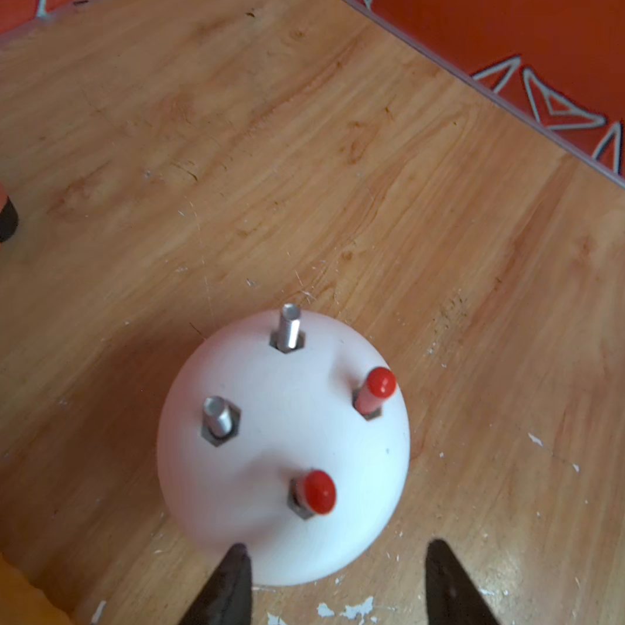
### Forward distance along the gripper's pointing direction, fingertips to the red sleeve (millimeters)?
23 mm in the pointing direction.

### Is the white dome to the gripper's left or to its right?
That's left.

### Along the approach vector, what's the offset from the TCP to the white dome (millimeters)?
Looks like 54 mm.

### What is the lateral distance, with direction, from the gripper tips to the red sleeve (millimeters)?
Should be 5 mm to the left.

